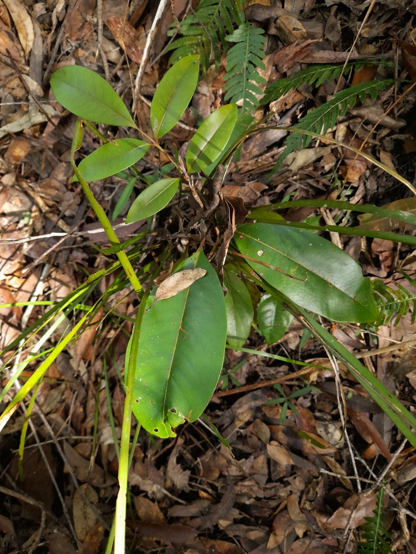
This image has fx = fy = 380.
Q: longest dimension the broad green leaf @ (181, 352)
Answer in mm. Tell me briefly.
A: Roughly 155 mm.
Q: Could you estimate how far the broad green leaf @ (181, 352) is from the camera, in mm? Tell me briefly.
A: The camera is 316 mm from the broad green leaf @ (181, 352).
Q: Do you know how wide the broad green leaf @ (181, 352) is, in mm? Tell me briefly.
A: The broad green leaf @ (181, 352): about 69 mm.
